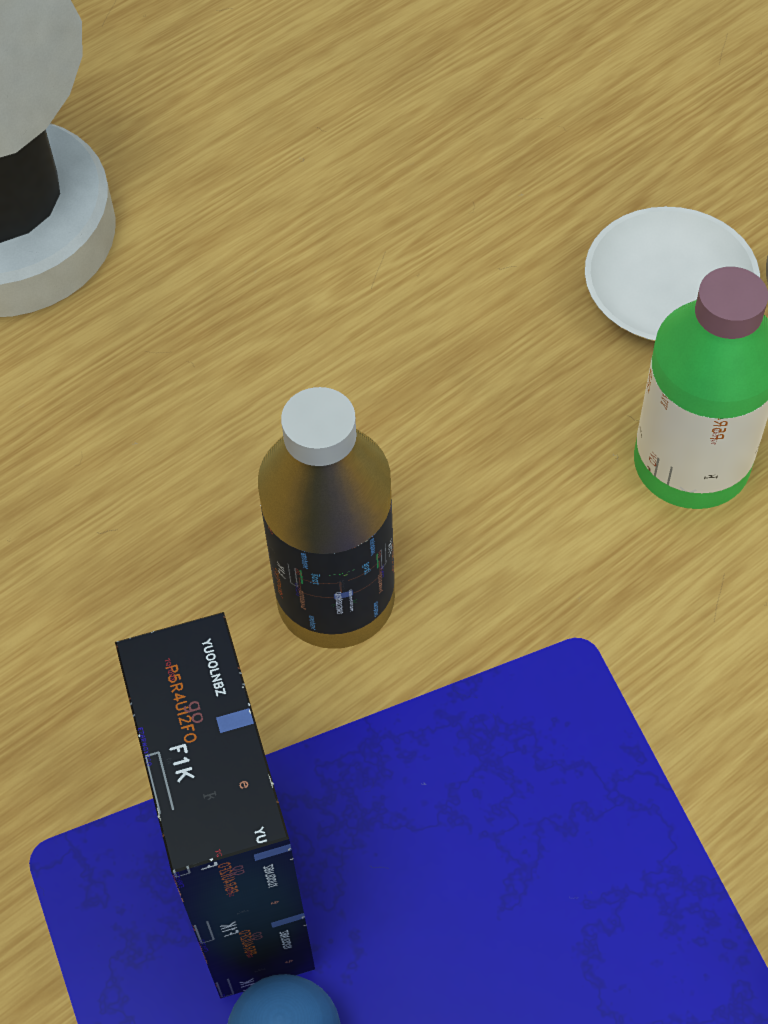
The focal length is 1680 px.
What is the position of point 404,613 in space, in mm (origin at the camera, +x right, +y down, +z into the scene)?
(10, 49, 805)

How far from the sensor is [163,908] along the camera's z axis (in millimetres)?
732

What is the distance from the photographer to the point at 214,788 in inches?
23.22

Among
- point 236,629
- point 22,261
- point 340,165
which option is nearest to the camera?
point 236,629

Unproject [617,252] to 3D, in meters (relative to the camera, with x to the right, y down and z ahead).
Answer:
(0.126, -0.140, 0.906)

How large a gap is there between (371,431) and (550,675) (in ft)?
0.533

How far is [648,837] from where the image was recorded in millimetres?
743

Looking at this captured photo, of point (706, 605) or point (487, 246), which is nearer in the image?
point (706, 605)

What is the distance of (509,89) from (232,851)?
557 millimetres

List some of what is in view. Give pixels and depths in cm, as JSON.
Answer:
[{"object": "bottle", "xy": [328, 522], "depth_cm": 70.2}, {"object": "box", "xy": [216, 802], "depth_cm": 58.7}]

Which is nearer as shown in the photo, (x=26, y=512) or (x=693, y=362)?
(x=693, y=362)

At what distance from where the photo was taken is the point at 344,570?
0.733 metres

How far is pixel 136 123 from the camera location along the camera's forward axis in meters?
0.974

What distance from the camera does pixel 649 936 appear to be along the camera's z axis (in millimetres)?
721

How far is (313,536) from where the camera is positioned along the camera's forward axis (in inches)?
27.82

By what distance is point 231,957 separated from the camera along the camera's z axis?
0.669 meters

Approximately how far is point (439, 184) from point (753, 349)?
10.44 inches

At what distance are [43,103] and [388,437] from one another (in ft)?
0.771
